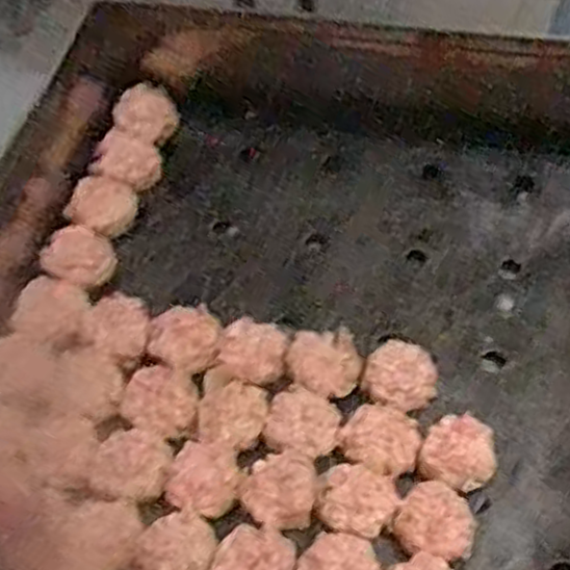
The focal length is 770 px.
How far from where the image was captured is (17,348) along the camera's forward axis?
0.498 metres

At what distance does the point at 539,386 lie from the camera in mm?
444

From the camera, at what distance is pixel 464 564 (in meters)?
0.382

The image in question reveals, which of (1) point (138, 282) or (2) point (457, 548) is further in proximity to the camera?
(1) point (138, 282)

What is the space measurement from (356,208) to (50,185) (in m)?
0.201

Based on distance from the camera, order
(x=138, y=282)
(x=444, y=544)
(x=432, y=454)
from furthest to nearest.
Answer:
1. (x=138, y=282)
2. (x=432, y=454)
3. (x=444, y=544)

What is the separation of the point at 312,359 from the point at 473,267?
0.131 m

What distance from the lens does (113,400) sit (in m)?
0.470

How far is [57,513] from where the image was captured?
16.87 inches

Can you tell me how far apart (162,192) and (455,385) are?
252mm

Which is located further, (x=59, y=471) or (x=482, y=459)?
(x=59, y=471)

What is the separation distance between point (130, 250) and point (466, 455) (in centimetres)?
26.9

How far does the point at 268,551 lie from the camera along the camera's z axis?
0.386 m

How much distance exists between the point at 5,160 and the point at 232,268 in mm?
144

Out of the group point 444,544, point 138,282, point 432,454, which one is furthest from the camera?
point 138,282

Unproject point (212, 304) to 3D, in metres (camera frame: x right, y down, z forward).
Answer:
(-0.044, 0.014, 0.508)

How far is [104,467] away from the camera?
44.4cm

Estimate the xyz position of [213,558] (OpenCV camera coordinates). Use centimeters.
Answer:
(-3.8, 14.1, 39.4)

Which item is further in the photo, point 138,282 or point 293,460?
point 138,282

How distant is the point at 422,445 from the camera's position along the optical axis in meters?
0.415

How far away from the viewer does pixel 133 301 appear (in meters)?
0.506

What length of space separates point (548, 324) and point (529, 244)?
2.52 inches

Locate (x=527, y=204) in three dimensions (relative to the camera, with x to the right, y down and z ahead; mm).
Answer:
(164, -55, 523)
